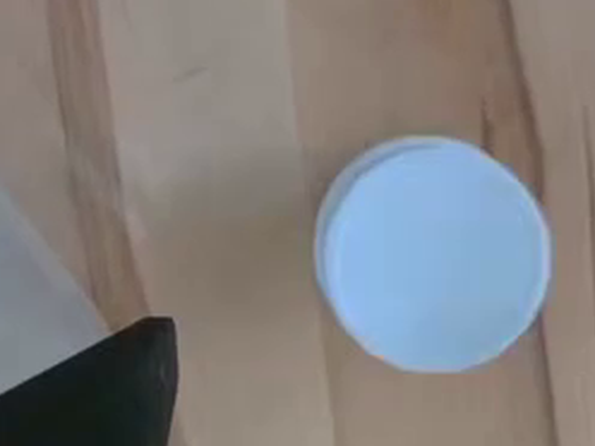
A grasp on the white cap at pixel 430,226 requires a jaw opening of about four centimetres.
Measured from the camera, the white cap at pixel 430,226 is thirteen centimetres away.
